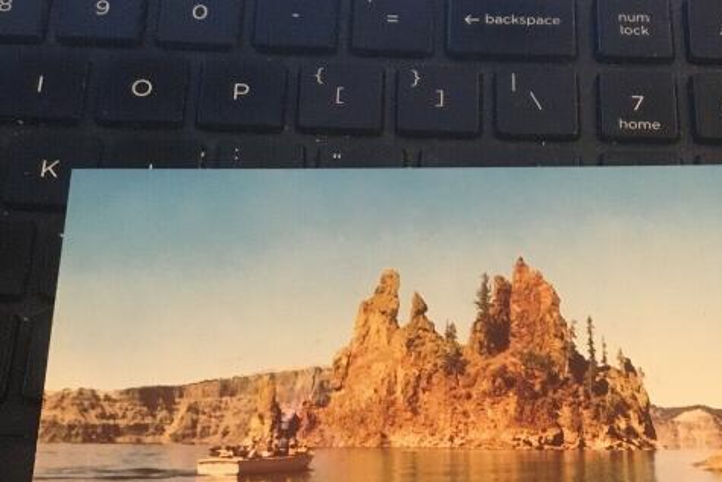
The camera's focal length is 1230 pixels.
Prompt: how far the black keyboard key near (497, 157) from point (275, 253)
(in m) Tell me briefly.
Response: Close to 0.05 m.

Prompt: If you stretched a string from point (672, 143) straight to point (274, 183), how long would it be in m? Tell me briefly.
Response: About 0.08 m, straight-line.

Prompt: So how far away from us is the black keyboard key near (497, 157) in this picture in m? Tell me briefly.
Response: Looks like 0.23 m.

Prompt: please estimate depth for point (672, 143)
(in m) Tell me briefly.
Response: It's 0.23 m away.

Prompt: distance camera point (274, 183)
(in m) Tell me briefly.
Response: Roughly 0.23 m.

Prompt: i need the depth for point (295, 285)
(in m) Tell me briefly.
Response: It's roughly 0.23 m from the lens.

Prompt: Point (275, 253): more than 0.3 m from the lens or not? Write 1 for yes and 0 for no.
Response: 0

